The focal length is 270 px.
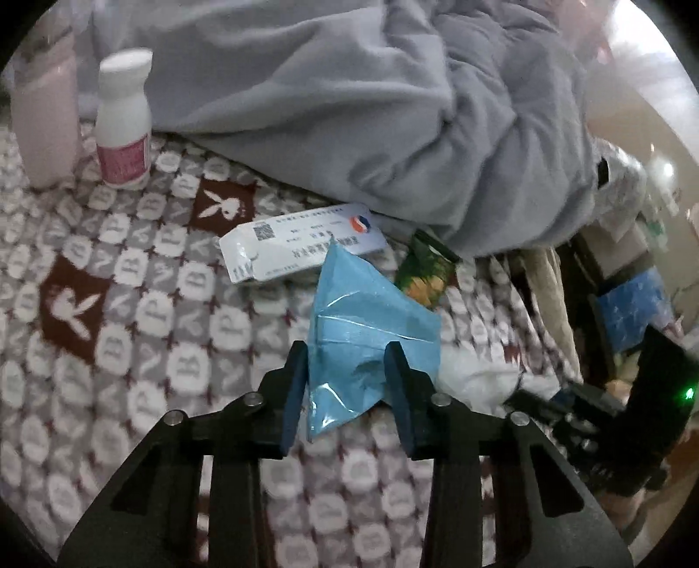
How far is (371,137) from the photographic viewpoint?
0.557ft

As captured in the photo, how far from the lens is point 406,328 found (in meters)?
0.136

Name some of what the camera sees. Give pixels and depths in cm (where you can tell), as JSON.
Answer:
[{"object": "blue plastic packet", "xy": [367, 314], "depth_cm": 12.2}, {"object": "pink label", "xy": [124, 161]}, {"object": "white medicine box", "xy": [302, 250], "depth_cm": 18.0}, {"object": "heaped grey blanket", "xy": [349, 109], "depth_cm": 15.2}, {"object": "pink flask", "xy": [43, 118]}, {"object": "green snack wrapper", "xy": [425, 274], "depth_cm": 20.5}]

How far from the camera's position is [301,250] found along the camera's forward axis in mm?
180

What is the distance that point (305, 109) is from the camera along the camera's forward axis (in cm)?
15.4

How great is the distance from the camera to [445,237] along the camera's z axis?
252 millimetres

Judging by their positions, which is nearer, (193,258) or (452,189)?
(193,258)

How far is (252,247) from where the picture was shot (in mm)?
165

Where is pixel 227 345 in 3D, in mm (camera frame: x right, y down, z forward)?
(-69, 36, 144)

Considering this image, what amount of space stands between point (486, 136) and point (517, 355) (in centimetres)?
23.8

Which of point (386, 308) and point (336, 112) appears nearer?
point (386, 308)

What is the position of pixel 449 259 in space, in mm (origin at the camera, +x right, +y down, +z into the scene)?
(95, -23, 234)

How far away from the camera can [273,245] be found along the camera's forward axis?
6.77 inches

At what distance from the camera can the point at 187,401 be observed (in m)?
0.117

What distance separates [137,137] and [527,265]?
0.435 metres

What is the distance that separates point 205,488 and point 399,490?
0.399ft

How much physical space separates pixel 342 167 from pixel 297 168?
3.6 cm

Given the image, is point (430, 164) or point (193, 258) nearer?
point (193, 258)
